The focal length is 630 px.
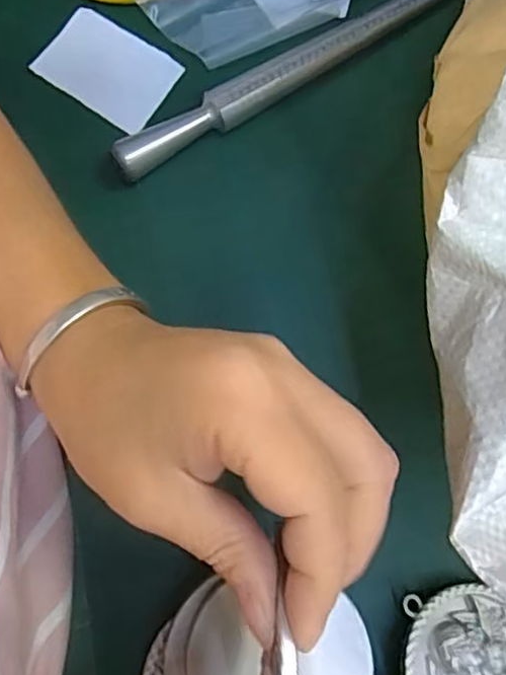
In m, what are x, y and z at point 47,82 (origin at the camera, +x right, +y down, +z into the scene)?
(-0.121, -0.149, 0.346)

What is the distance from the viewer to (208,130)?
33.8 cm

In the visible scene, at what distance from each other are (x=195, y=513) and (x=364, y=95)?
0.265 m

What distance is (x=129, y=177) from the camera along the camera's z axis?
0.330 m

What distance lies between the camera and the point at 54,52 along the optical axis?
35.0 centimetres

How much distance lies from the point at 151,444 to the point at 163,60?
256 mm

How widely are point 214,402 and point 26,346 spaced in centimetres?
7.6

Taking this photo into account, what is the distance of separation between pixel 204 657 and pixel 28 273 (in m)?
0.174

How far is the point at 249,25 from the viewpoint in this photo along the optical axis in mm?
352

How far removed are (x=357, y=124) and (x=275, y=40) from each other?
0.226ft

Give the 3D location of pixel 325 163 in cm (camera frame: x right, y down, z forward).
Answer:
(4.0, -9.9, 35.1)

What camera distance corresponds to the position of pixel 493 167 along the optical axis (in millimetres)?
186

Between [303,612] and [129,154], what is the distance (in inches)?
9.23

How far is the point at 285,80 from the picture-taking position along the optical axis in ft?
1.109

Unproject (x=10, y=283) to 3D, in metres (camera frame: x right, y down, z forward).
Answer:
(-0.083, -0.019, 0.207)

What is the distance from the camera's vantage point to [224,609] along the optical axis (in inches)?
10.89

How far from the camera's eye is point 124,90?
13.67 inches

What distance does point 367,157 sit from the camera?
353mm
